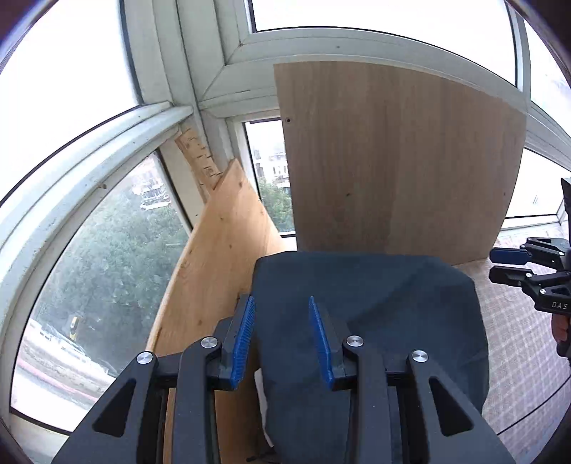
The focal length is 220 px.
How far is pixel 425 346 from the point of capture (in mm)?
145

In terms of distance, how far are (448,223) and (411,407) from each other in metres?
0.399

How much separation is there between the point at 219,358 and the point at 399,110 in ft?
1.051

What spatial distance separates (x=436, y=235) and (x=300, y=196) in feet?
0.902

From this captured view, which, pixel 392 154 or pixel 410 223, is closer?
pixel 392 154

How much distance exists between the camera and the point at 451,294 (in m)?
0.178

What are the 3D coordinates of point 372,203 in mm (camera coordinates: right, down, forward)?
(142, -62, 324)

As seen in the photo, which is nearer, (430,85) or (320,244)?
(430,85)

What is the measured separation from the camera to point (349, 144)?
0.875 feet

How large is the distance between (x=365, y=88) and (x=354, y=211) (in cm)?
19.2

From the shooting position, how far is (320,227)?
0.366 meters

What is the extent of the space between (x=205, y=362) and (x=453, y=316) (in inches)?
8.79

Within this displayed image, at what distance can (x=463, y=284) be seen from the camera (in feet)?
0.602

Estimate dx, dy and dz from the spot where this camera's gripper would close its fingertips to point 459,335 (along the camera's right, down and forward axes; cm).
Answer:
(17.3, 5.7, 1.6)

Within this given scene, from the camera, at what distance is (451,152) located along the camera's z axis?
24.3 centimetres

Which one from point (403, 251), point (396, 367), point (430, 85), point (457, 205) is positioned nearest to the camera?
point (396, 367)

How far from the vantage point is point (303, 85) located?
21.8 centimetres

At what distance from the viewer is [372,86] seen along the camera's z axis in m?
0.208

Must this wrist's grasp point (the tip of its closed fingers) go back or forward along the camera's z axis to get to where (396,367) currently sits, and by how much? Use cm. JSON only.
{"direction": "back", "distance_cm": 6.8}

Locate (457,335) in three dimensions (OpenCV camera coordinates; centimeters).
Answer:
(17.0, 9.0, 14.7)

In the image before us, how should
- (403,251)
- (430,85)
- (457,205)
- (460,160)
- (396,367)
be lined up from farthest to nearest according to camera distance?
1. (403,251)
2. (457,205)
3. (460,160)
4. (430,85)
5. (396,367)

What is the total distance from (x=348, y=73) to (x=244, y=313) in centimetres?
28.1

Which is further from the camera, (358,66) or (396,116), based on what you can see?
(396,116)

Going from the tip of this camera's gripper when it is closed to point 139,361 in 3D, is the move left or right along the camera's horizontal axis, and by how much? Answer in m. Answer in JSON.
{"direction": "left", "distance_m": 0.053}

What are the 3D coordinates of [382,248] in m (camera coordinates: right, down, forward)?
(0.187, 0.013, 0.384)

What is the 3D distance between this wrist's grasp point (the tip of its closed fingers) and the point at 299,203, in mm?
228

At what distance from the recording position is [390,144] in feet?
0.841
